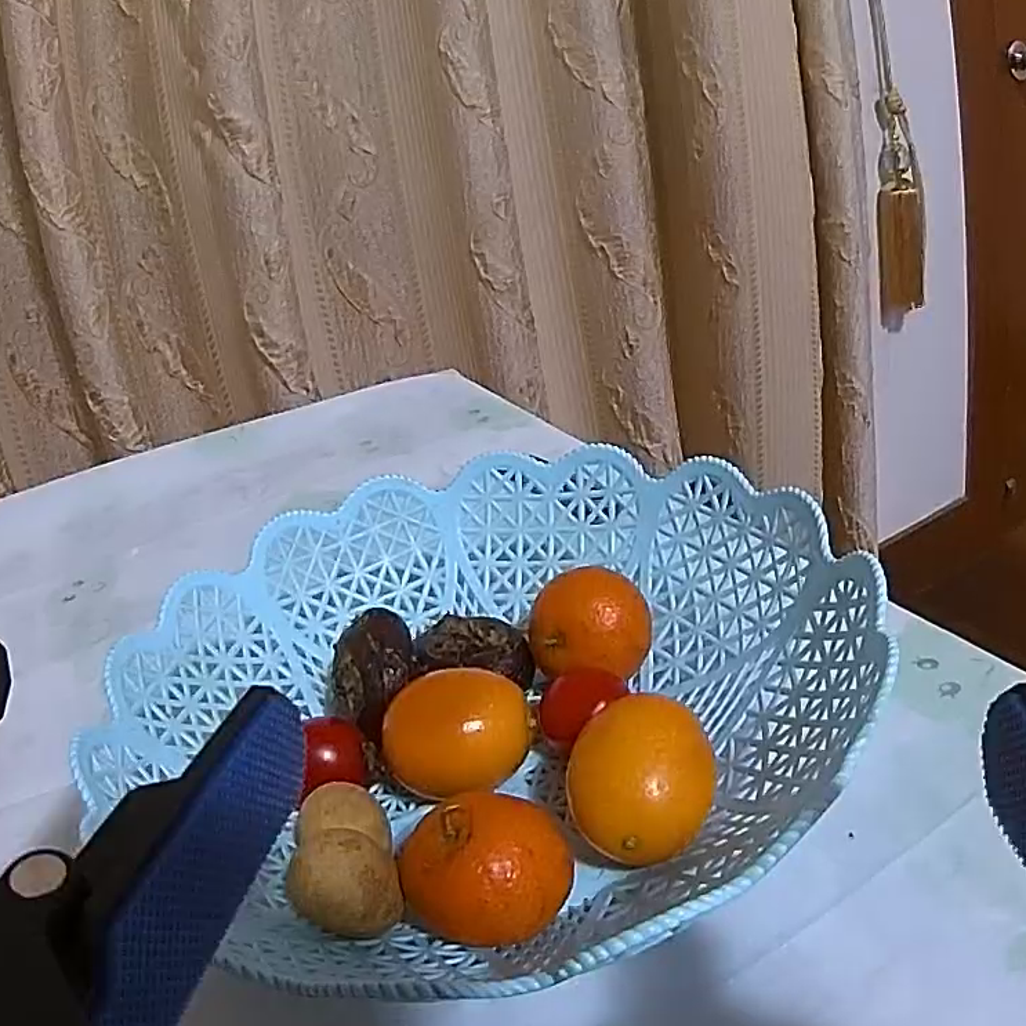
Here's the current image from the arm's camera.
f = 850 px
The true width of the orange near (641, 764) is 3.5 centimetres.
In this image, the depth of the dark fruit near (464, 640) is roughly 25.2 centimetres.
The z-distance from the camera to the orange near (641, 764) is 18.6 centimetres.
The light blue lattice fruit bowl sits 23.8 centimetres from the camera.
